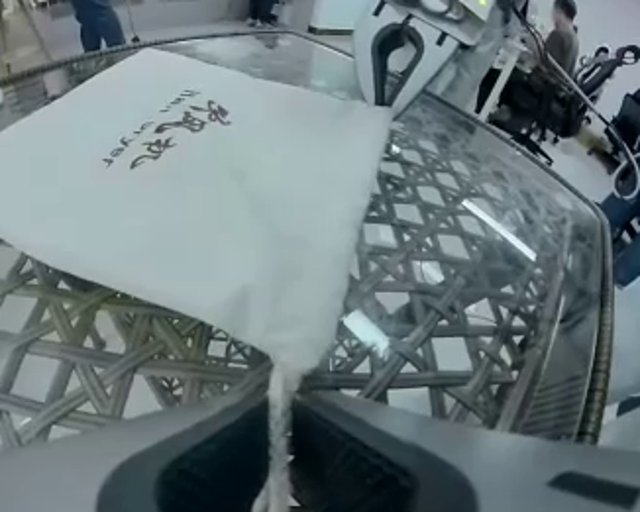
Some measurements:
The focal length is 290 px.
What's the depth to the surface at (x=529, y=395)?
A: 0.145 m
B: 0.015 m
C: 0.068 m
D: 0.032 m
A

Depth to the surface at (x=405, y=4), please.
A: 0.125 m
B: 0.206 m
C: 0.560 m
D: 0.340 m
B

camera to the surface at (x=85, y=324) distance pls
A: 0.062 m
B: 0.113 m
B

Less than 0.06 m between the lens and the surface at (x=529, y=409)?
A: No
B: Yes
A

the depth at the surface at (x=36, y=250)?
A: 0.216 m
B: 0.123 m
B

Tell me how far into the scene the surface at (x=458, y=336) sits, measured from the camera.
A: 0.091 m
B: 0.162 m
B

